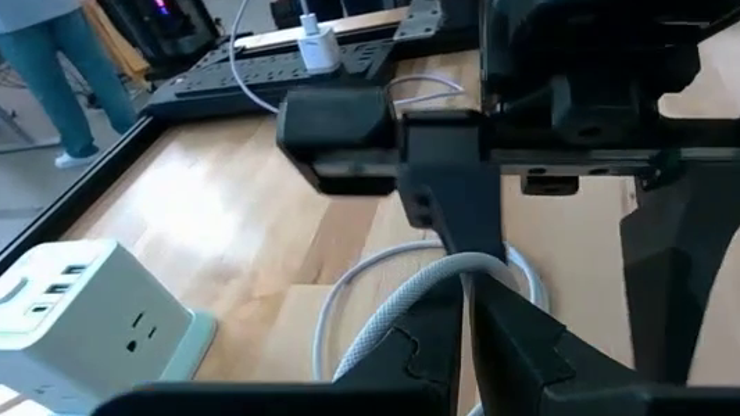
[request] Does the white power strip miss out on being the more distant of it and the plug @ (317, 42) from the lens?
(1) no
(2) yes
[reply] 2
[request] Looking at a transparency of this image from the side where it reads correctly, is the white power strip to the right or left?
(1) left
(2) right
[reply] 1
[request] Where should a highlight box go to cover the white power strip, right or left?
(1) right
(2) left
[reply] 2
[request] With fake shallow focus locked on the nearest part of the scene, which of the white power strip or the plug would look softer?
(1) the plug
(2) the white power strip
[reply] 1
